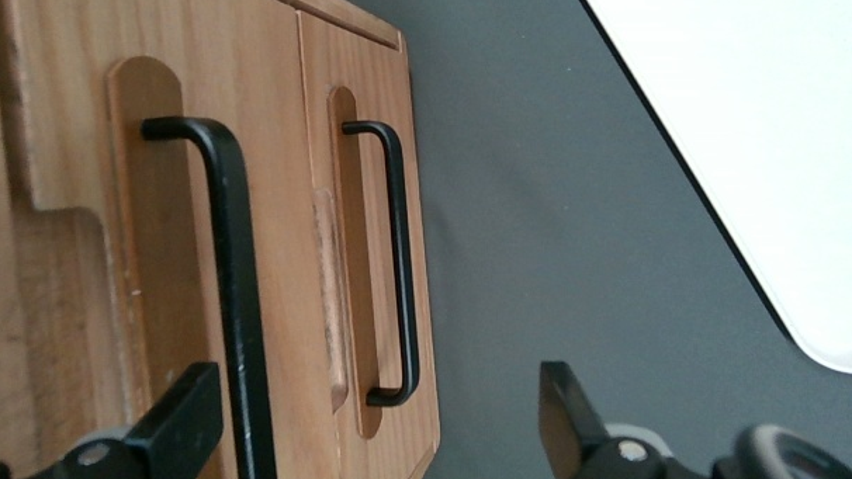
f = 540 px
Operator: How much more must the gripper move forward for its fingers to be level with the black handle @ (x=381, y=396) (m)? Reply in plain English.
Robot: The black handle @ (x=381, y=396) lies ahead of the gripper tips, along the gripper axis, by 0.156 meters.
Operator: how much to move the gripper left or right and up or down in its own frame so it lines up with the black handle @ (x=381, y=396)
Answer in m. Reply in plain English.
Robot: To center the black handle @ (x=381, y=396) on the tool axis, the gripper moves 0.007 meters to the left and 0.093 meters down.
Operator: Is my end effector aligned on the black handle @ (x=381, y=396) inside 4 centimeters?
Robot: no
